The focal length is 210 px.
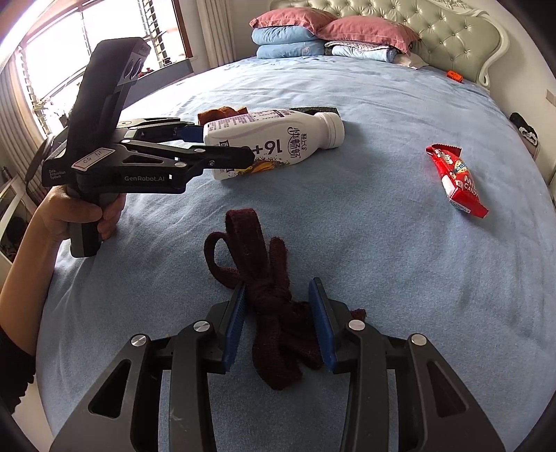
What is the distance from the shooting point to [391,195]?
0.504 ft

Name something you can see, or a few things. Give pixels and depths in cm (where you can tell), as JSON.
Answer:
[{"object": "window", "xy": [87, 35]}, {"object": "bottle", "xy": [278, 139], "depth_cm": 17.5}]

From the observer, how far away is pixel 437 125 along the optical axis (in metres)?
0.238

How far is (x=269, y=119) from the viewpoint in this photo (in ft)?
0.553

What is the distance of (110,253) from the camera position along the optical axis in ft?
0.518

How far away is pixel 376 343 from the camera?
63 mm

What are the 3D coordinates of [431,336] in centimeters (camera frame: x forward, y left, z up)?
(8.4, -8.5, -5.6)

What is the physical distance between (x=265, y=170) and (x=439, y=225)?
0.517 feet

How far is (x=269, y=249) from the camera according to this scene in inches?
4.97

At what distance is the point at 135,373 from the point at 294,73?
74.6cm

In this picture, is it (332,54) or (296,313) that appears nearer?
(296,313)

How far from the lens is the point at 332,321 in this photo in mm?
79

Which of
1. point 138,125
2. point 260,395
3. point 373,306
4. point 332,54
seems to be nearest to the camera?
point 260,395

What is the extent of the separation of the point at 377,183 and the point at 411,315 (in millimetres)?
112

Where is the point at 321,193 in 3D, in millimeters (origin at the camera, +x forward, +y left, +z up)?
(163, -36, 32)

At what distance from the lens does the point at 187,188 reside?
19.7cm

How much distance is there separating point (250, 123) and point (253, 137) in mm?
14

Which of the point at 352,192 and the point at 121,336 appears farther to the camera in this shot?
the point at 352,192
